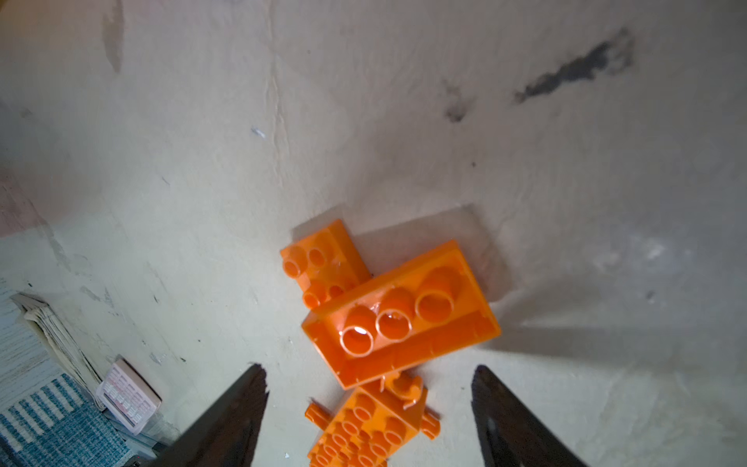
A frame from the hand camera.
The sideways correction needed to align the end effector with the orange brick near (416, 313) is 1.7 cm right.
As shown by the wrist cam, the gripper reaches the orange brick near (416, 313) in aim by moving up.
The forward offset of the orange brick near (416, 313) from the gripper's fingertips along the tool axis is 0.6 cm.
